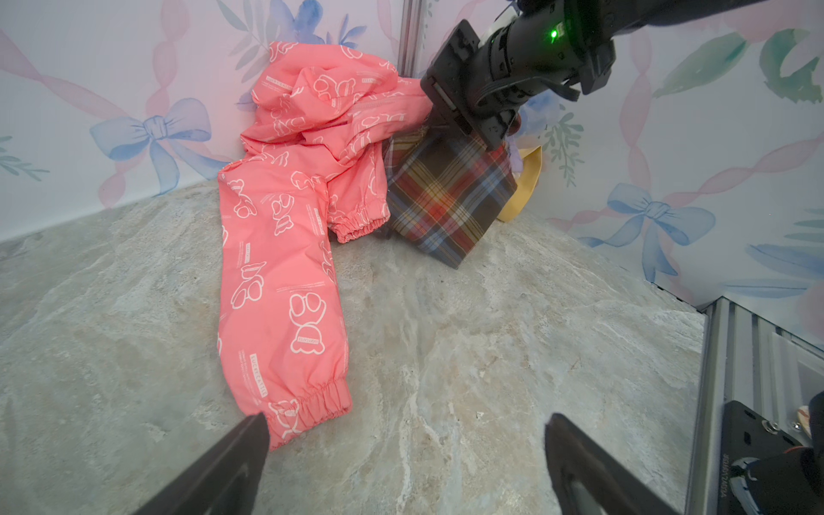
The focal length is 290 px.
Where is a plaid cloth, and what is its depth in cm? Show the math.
Pixel: (450, 181)
Opposite edges: (388, 142), (494, 219)
Apparent size = sqrt((494 - 388)**2 + (219 - 142)**2) = 131 px
True size ~ 18.3 cm
Depth = focal length * true size / apparent size = 290 * 18.3 / 131 = 40.5 cm
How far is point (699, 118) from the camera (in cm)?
40.4
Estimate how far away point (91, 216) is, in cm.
39.1
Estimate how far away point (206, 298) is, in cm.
33.6
